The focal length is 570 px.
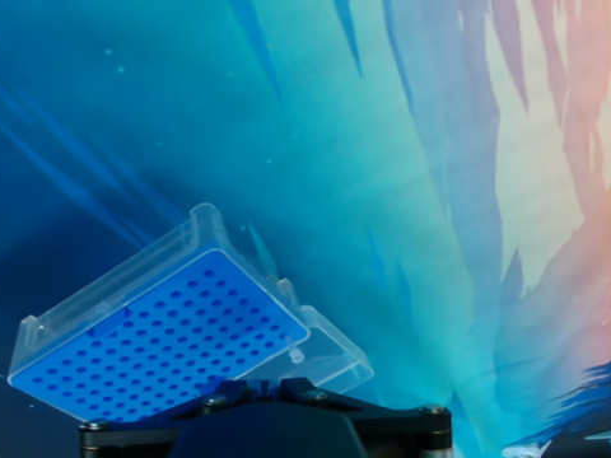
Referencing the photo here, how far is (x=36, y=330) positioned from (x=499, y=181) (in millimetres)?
243

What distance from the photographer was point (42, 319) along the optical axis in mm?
278

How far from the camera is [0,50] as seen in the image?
201mm

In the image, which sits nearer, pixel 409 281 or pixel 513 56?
pixel 513 56

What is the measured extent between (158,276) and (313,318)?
112mm

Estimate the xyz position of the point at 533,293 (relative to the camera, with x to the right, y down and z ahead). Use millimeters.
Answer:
(144, 41, 374)

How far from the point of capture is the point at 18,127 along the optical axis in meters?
0.221

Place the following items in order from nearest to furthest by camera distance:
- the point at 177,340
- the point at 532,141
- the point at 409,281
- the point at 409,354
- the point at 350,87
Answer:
the point at 350,87, the point at 177,340, the point at 532,141, the point at 409,281, the point at 409,354

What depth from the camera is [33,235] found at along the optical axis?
0.834 ft

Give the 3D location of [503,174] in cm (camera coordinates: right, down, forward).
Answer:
(10.0, -2.7, 30.0)

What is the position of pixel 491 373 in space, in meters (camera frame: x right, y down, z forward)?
(0.135, 0.105, 0.428)

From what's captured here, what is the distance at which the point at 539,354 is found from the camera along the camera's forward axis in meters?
0.425

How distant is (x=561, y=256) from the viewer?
0.356 m

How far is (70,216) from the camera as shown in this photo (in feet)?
0.829

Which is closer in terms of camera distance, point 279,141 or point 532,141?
point 279,141

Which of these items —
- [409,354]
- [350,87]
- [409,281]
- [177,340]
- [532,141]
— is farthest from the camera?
[409,354]

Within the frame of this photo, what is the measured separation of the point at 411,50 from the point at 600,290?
239mm

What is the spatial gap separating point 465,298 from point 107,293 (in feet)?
0.702

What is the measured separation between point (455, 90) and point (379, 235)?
8.4 cm

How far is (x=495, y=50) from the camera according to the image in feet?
0.825

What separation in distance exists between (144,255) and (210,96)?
85 millimetres

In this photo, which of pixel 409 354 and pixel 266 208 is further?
pixel 409 354

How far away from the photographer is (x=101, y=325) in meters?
0.249
